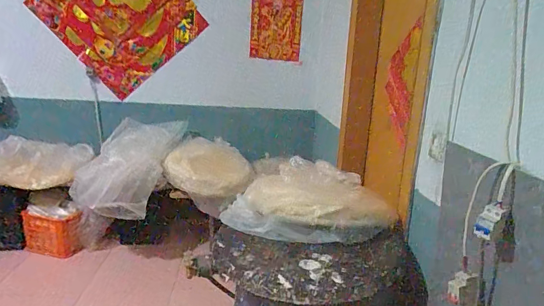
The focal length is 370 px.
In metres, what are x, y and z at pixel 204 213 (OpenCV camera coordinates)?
(-0.434, 0.396, 2.434)

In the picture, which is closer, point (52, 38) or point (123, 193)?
point (123, 193)

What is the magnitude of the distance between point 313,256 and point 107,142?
189.2cm

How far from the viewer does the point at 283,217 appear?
1.280m

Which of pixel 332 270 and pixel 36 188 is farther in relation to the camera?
pixel 36 188

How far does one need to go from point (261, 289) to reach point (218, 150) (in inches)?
63.39

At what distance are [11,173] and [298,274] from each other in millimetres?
2087

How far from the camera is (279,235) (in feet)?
4.114

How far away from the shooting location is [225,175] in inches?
96.05

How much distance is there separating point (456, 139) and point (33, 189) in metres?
2.425

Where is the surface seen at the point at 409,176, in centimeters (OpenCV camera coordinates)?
(51.2, 8.9, 132.8)

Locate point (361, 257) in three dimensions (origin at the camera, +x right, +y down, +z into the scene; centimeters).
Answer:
(27.9, 32.6, 112.3)

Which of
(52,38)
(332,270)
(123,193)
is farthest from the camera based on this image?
(52,38)

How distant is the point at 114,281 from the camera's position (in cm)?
248.9

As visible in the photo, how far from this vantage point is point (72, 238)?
2.497 m

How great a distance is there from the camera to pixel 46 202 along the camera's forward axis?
95.94 inches

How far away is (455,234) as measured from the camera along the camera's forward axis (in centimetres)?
107.3

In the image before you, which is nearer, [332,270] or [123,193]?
[332,270]

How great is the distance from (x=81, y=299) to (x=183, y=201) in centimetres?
86.7

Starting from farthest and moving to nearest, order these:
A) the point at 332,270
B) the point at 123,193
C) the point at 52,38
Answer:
the point at 52,38, the point at 123,193, the point at 332,270

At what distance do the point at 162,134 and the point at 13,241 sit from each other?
1120 mm

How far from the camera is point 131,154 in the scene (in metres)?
2.510

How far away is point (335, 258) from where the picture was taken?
112.7 cm
